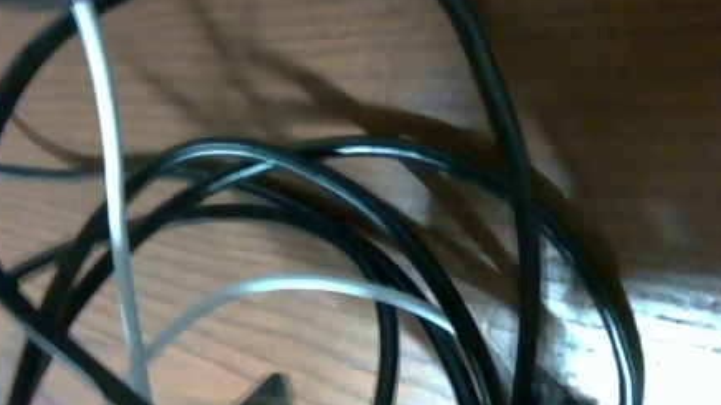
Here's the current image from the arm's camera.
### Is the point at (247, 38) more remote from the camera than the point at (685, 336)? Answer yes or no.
Yes.

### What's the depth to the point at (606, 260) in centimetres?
The estimated depth of the point at (606, 260) from the camera is 9.9 centimetres.

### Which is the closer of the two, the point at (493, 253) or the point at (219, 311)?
Of the two, the point at (493, 253) and the point at (219, 311), the one nearest the camera is the point at (493, 253).

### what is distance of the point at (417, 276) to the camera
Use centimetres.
From the lens, the point at (417, 276) is about 12.4 centimetres away.

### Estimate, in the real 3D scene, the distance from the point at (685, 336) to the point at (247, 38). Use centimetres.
From the point at (685, 336) to the point at (247, 38) it is 11.1 centimetres.

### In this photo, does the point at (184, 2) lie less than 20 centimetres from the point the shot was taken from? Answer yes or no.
Yes.

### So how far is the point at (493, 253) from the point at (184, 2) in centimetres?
The point at (493, 253) and the point at (184, 2) sit about 9.4 centimetres from each other.

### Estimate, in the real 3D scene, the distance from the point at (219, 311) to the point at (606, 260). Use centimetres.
Measured point to point, the point at (219, 311) and the point at (606, 260) are 11.7 centimetres apart.

